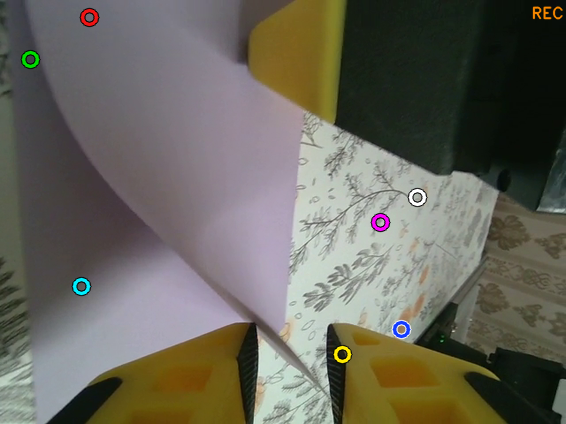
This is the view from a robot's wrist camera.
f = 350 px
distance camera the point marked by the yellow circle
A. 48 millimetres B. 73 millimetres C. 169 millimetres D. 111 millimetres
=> B
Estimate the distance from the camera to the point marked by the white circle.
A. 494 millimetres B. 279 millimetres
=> B
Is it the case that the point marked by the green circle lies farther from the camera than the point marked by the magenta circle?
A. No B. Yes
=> A
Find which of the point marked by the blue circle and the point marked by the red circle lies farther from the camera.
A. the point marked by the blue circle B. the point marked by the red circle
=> A
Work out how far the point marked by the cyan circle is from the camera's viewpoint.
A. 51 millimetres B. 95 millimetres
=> B
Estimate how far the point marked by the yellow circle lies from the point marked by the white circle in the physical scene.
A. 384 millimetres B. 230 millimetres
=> B
